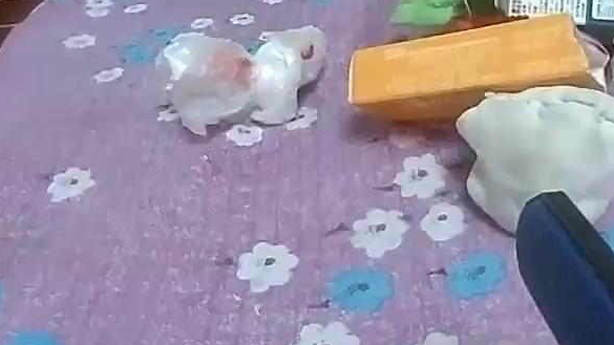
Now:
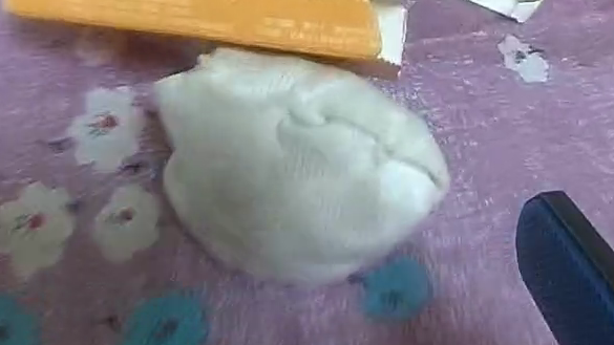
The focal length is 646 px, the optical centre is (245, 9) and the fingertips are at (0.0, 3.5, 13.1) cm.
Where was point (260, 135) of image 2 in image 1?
[528, 117]
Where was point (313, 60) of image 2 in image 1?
[549, 85]
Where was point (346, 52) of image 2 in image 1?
[569, 74]
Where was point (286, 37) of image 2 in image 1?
[532, 72]
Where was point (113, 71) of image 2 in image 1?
[419, 148]
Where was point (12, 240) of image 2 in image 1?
[364, 239]
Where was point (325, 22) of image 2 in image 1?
[554, 58]
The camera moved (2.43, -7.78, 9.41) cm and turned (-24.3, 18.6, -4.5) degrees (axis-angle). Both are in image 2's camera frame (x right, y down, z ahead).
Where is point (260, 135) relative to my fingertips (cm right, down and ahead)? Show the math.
In image 1: (528, 117)
Lens distortion: noticeable, but triangulation still works here
With the camera's turn undone = (528, 117) rotated by (24.3, -18.6, 4.5) degrees = (304, -149)
Parallax in y = -149 - 135 = -284 px
Pixels from centre = -149 - 9 = -158 px
Depth = (focal length * move down - pixels from centre * move ahead) / parallax = (646 * (-7.78) - (-158) * 9.41) / (-284) = (-5025.88 - (-1486.78)) / (-284) = -3539.1 / (-284) = 12.5 cm
Right of the camera = (x - centre x) * depth / focal length = (260 - 245) * 12.5 / 646 = 0.3 cm
Down from the camera = (y - centre y) * depth / focal length = (135 - 9) * 12.5 / 646 = 2.4 cm
From the fingertips = (right, down, depth) - fingertips = (0.3, 2.4, 12.5) - (0.0, 3.5, 13.1) = (0.3, -1.1, -0.6) cm
Between the fingers? maybe
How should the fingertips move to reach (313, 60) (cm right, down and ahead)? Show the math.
In image 1: (549, 85)
Lens distortion: noticeable, but triangulation still works here
With the camera's turn undone = (549, 85) rotated by (24.3, -18.6, 4.5) degrees = (328, -177)
Parallax in y = -177 - 60 = -237 px
Pixels from centre = -177 - 9 = -186 px
Depth = (focal length * move down - pixels from centre * move ahead) / parallax = (646 * (-7.78) - (-186) * 9.41) / (-237) = (-5025.88 - (-1750.26)) / (-237) = -3275.62 / (-237) = 13.8 cm
Right of the camera = (x - centre x) * depth / focal length = (313 - 245) * 13.8 / 646 = 1.5 cm
Down from the camera = (y - centre y) * depth / focal length = (60 - 9) * 13.8 / 646 = 1.1 cm
From the fingertips = (right, down, depth) - fingertips = (1.5, 1.1, 13.8) - (0.0, 3.5, 13.1) = (1.5, -2.4, 0.7) cm
Between the fingers? no
